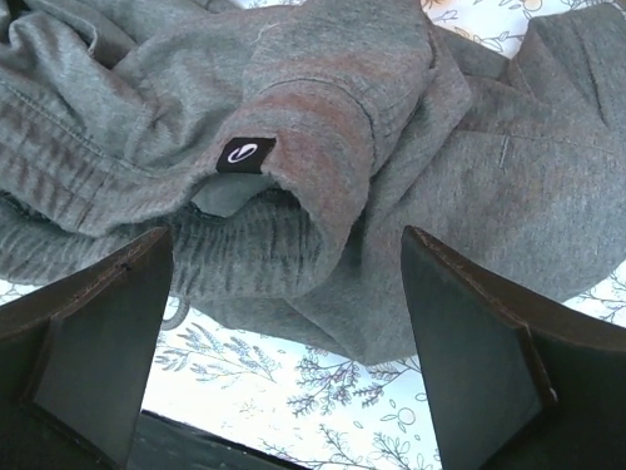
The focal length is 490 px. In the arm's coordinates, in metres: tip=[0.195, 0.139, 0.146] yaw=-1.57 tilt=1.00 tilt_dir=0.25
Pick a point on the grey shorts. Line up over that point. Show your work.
Grey shorts: at (303, 144)
Where the gripper would land: (353, 229)
Offset right in the picture ≈ 0.004 m
Offset up in the picture ≈ 0.029 m
Picture right, in the arm's axes = (cos(yaw), sin(yaw)) = (cos(-1.57), sin(-1.57)) = (0.001, -1.000)
Picture up, in the arm's axes = (-sin(yaw), cos(yaw)) = (1.000, 0.001)
Move = offset right × picture right + offset up × picture up = 0.004 × (0.001, -1.000) + 0.029 × (1.000, 0.001) = (0.029, -0.004) m
New position = tip + move = (0.195, 0.139) + (0.029, -0.004) = (0.224, 0.135) m
Distance to move = √(0.029² + (-0.004)²) = 0.029 m
Lined up before the move (within 0.02 m)? 0.029 ≥ 0.02, so no
